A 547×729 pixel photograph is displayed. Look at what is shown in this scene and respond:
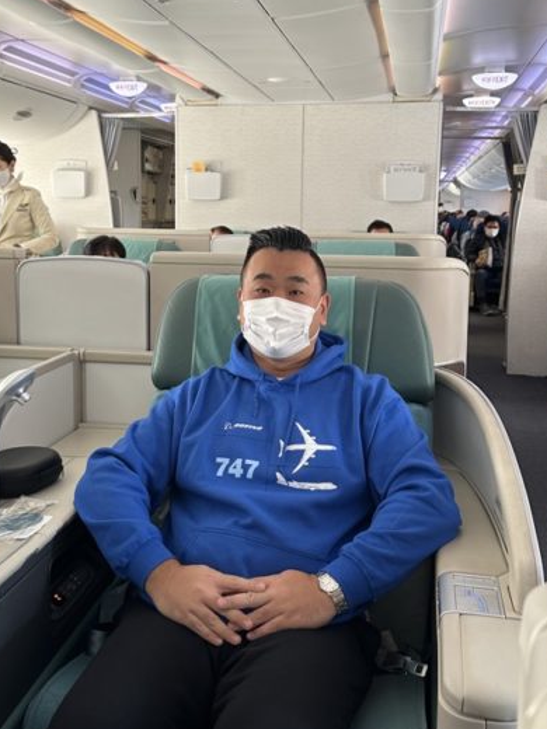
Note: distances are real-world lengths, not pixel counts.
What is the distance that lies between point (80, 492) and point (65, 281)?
1.38 m

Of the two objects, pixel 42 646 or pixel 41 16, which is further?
pixel 41 16

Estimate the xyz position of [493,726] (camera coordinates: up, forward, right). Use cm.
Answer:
(-56, 126, 34)

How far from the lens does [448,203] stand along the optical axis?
32.7 m

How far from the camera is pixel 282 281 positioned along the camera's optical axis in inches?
80.5

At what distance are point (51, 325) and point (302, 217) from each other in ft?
19.6

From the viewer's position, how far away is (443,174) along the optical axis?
76.6 feet

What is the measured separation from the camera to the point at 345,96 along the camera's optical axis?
7917 millimetres

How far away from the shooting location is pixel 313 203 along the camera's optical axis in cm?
858

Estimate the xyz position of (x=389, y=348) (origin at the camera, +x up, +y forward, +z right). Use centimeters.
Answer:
(5, 228, 34)

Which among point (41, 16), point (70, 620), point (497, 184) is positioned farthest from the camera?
point (497, 184)

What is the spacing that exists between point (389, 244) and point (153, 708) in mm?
3978

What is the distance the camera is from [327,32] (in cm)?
522

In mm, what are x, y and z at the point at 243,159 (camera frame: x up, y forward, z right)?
(2354, 8649, -345)

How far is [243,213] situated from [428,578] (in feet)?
23.4

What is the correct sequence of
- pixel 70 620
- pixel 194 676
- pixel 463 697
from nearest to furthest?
1. pixel 463 697
2. pixel 194 676
3. pixel 70 620

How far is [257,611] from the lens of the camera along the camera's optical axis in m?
1.65

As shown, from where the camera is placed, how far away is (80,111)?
9.71 metres

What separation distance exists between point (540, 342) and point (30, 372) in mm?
7572

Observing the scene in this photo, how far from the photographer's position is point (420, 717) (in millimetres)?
1618

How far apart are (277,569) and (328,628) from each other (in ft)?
0.59

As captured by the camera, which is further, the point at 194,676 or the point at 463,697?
the point at 194,676

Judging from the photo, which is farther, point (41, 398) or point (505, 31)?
point (505, 31)
